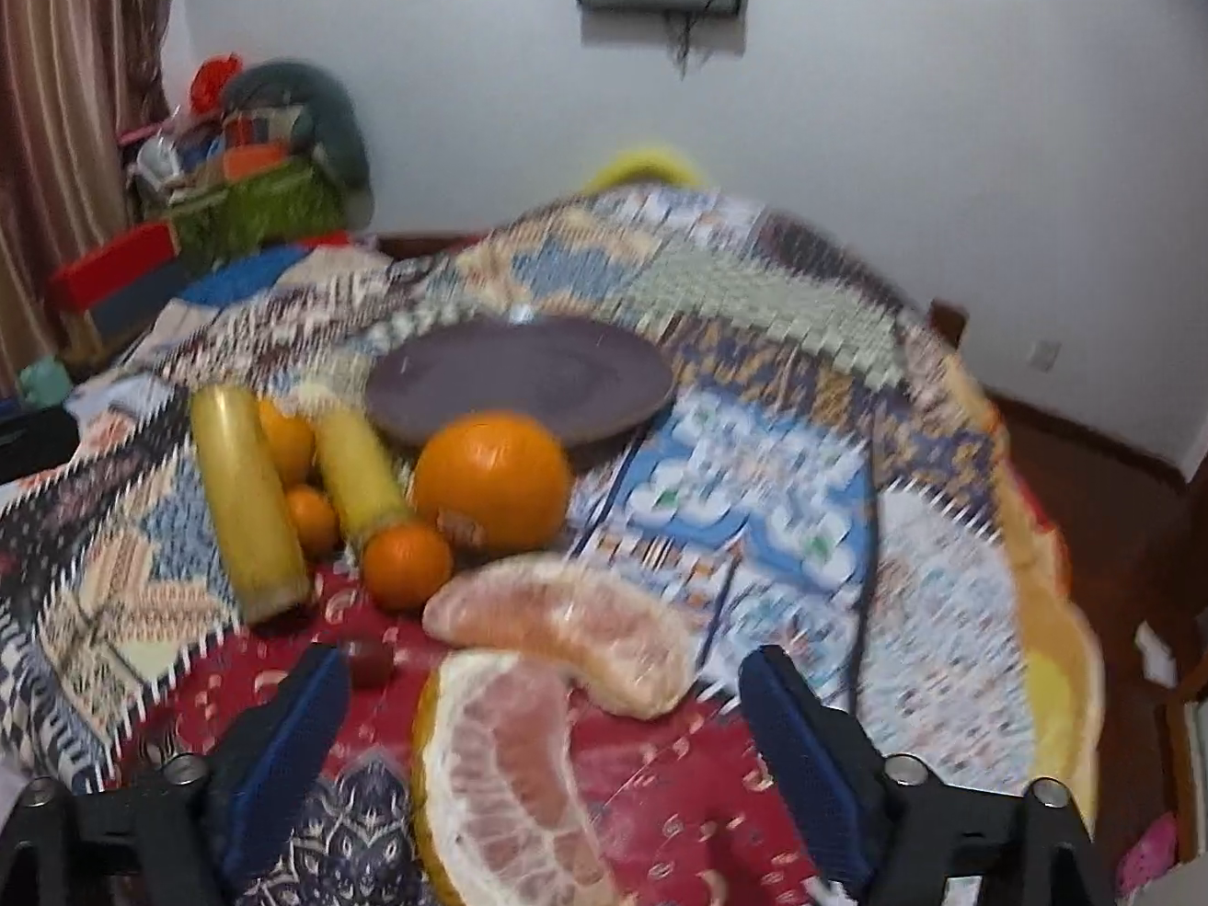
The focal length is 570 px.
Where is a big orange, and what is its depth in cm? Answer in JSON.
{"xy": [493, 481], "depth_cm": 22.3}
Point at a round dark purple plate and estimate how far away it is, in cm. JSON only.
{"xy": [585, 377], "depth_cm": 36.2}
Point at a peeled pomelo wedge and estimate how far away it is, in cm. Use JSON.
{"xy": [509, 842], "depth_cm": 14.0}
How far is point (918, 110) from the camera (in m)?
0.902
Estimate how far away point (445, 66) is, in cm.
122.8
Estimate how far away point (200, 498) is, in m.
0.282
